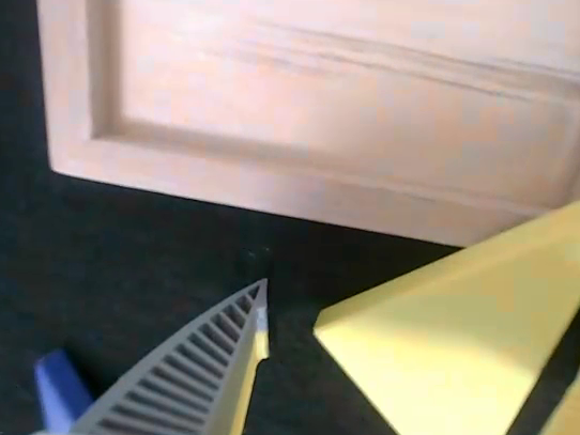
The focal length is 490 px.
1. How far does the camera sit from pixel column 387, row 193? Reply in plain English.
Looking through the camera, pixel column 387, row 193 is about 10.2 cm away.
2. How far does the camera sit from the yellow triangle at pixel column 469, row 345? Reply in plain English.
Looking through the camera, the yellow triangle at pixel column 469, row 345 is about 11.0 cm away.
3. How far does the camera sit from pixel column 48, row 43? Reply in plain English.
Looking through the camera, pixel column 48, row 43 is about 10.0 cm away.
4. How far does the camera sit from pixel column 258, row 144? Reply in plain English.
Looking through the camera, pixel column 258, row 144 is about 10.3 cm away.
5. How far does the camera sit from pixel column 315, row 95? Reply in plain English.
Looking through the camera, pixel column 315, row 95 is about 9.8 cm away.
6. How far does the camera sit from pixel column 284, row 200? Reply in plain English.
Looking through the camera, pixel column 284, row 200 is about 10.6 cm away.
